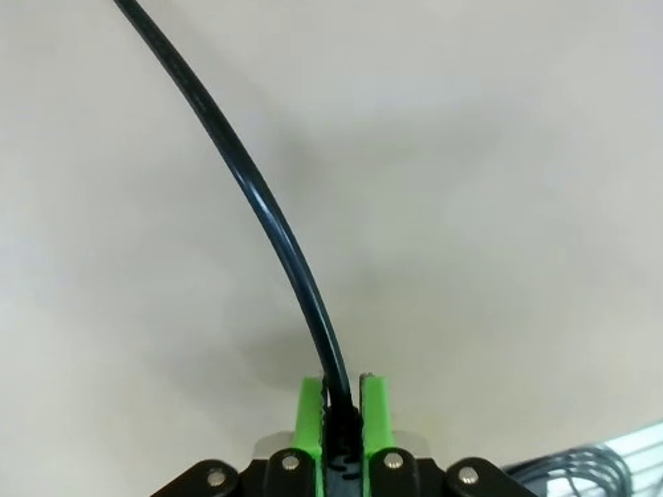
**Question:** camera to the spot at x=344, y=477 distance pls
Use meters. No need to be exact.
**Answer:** 0.13 metres

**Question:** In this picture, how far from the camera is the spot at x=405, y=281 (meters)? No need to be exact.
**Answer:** 0.21 metres

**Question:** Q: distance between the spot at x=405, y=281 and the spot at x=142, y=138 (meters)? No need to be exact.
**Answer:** 0.13 metres

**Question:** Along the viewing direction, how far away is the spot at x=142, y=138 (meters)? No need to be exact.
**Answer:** 0.20 metres

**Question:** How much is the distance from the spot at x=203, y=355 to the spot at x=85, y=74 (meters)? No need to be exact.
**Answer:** 0.14 metres

